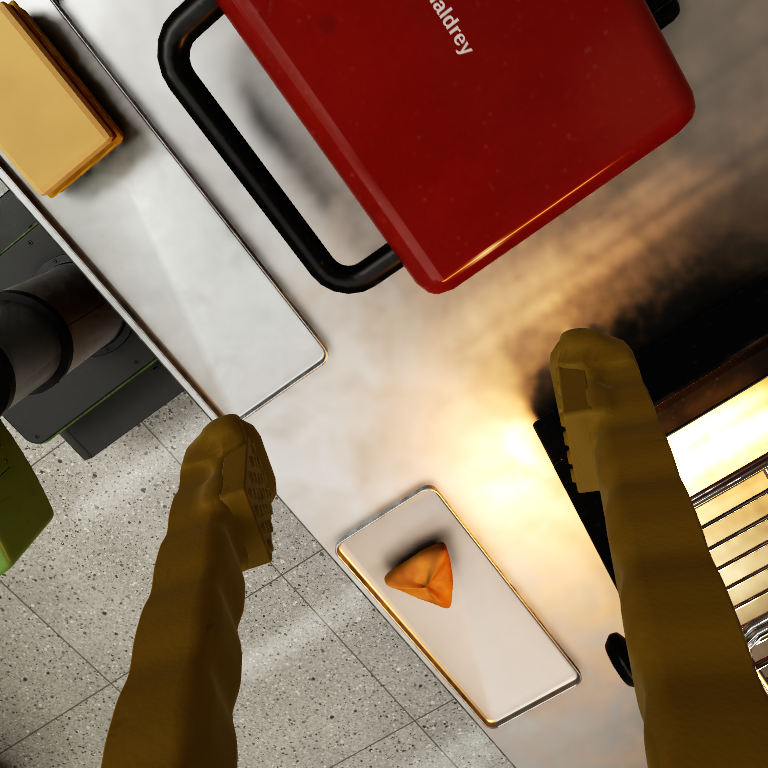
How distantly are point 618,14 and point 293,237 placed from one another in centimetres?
26.0

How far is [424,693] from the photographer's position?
1923 mm

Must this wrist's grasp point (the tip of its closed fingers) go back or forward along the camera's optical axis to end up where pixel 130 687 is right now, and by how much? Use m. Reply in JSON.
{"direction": "back", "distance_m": 0.081}

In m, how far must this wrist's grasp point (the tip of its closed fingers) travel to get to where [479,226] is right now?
0.340

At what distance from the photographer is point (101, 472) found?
5.531 feet

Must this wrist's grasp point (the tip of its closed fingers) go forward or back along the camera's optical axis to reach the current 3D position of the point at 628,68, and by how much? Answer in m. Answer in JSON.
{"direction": "forward", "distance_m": 0.279}

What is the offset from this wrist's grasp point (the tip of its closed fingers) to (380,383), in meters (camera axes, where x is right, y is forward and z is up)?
(-0.009, 0.480, 0.010)

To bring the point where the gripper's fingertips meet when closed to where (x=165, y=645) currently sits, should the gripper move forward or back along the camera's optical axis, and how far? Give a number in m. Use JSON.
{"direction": "back", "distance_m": 0.073}

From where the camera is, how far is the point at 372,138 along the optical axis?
466 mm

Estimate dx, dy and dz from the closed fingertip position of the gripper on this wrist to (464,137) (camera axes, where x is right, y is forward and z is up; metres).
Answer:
(0.048, 0.293, 0.175)

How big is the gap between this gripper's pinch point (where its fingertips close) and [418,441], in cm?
50.4

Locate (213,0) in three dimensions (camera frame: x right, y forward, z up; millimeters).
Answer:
(-112, 455, 252)

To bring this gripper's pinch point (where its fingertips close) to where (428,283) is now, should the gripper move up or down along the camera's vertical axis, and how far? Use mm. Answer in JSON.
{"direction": "up", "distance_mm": 82}

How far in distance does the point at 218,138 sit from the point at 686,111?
0.320 meters

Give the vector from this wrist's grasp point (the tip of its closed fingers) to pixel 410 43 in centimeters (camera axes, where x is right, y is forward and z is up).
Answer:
(1.1, 27.3, 22.8)

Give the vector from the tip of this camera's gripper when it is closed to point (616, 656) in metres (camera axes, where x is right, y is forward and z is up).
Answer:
(0.134, 0.244, -0.155)

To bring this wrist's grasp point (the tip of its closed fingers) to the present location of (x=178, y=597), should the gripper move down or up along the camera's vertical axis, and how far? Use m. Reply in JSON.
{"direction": "down", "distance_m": 0.025}

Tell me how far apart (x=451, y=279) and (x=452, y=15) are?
17.0 centimetres

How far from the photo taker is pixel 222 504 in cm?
13.8

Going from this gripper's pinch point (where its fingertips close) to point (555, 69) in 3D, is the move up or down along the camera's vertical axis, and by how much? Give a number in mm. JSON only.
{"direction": "up", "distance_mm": 214}
